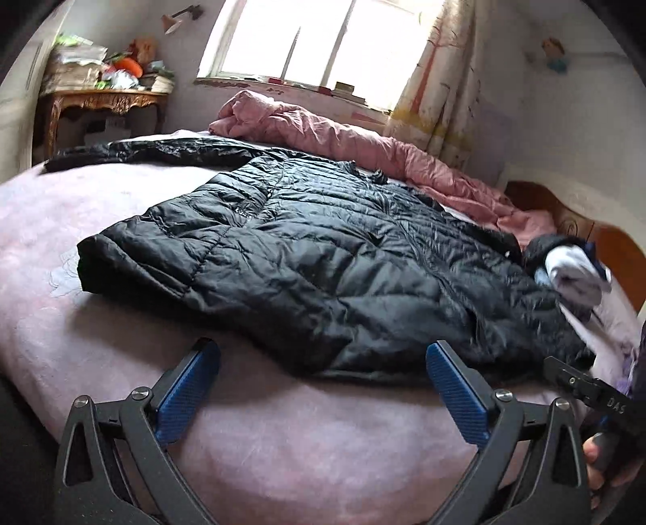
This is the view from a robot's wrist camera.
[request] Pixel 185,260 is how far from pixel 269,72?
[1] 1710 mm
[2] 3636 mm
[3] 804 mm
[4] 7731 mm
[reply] [1]
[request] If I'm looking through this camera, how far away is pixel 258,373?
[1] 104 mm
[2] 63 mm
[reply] [1]
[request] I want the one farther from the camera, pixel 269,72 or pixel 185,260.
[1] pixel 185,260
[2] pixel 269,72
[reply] [2]
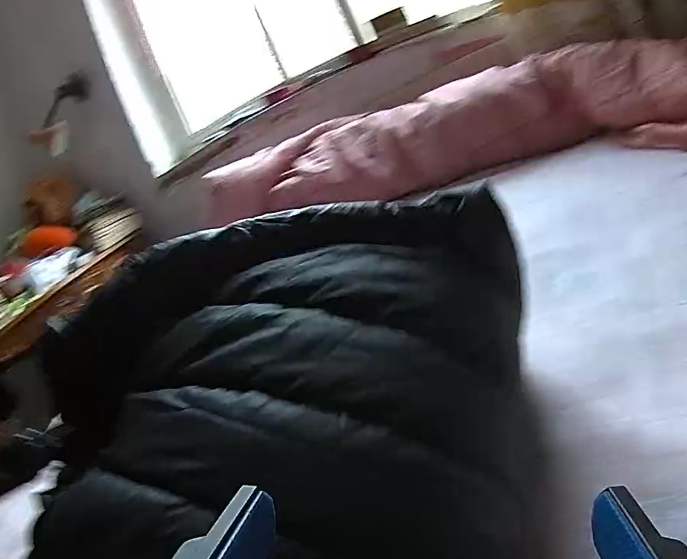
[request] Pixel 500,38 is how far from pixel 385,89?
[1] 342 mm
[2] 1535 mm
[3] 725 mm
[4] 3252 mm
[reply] [1]
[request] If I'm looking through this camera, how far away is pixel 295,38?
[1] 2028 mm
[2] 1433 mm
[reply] [2]
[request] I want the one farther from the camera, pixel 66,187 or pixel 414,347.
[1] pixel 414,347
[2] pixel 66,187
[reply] [2]
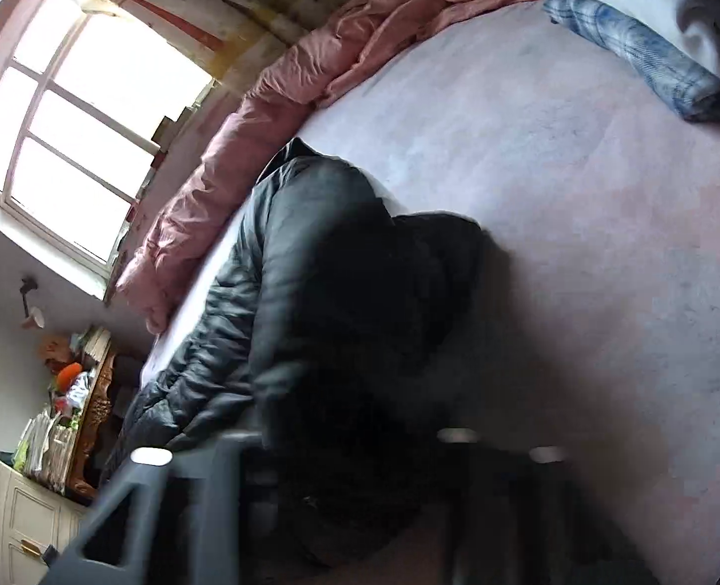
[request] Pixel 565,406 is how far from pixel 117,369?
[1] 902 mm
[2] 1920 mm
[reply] [2]
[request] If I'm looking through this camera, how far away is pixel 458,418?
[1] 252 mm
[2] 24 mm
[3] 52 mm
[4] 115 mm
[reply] [4]
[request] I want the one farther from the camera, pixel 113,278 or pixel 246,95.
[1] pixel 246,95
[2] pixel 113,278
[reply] [2]
